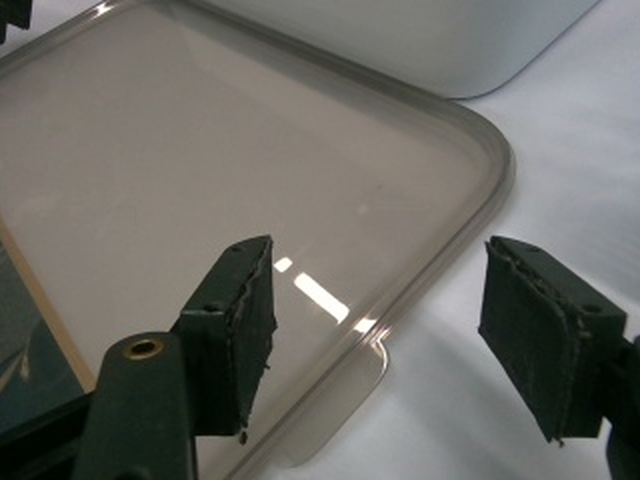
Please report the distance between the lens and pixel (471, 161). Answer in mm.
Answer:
That's 164 millimetres.
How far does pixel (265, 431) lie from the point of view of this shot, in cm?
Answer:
Somewhere near 12.4 centimetres.
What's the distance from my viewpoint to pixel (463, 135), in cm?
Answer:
17.2 centimetres or so.
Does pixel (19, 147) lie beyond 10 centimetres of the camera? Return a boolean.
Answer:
true
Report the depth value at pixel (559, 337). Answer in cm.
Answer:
That's 6.9 centimetres.
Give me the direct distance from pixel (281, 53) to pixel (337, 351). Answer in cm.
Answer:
Looks like 17.4 centimetres.
